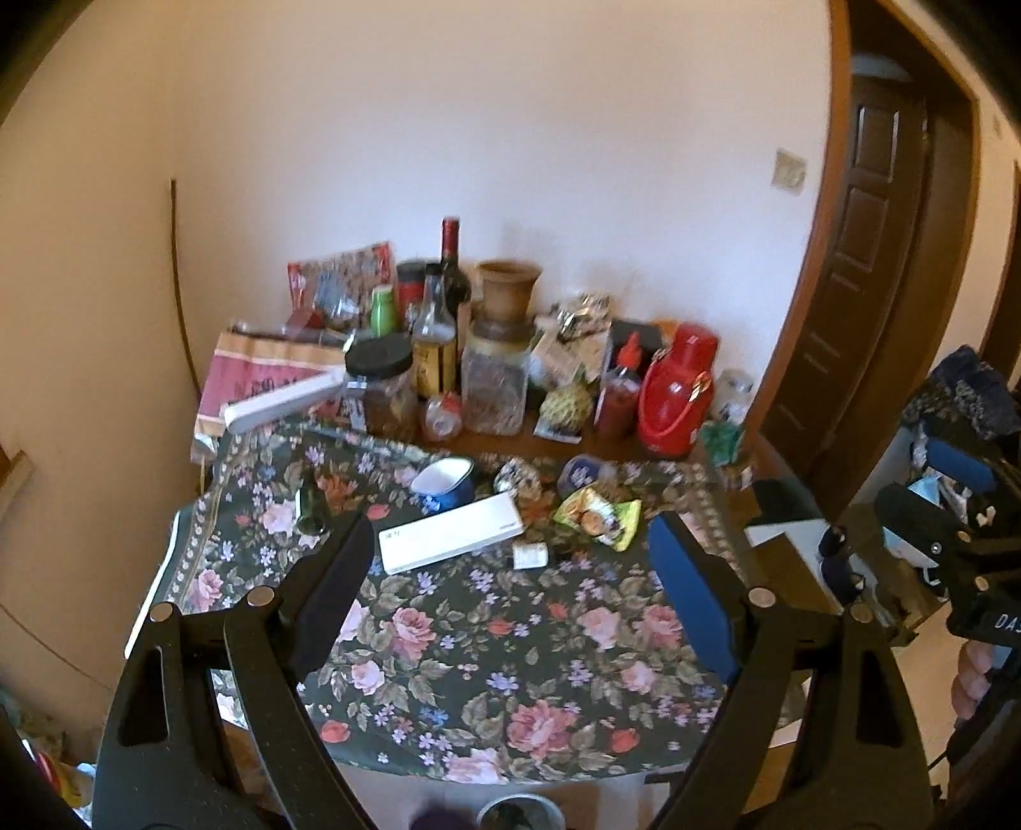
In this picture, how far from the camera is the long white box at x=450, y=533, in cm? Roughly 40.3 centimeters.
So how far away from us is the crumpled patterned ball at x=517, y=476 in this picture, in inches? Roughly 18.4 inches.
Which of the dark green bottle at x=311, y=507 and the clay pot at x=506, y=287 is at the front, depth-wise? The dark green bottle.
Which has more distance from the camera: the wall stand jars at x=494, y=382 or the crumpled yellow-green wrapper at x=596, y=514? The wall stand jars.
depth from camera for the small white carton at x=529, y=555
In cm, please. Roughly 39.6 centimeters.
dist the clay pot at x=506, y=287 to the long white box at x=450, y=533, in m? Roughly 0.303 meters.
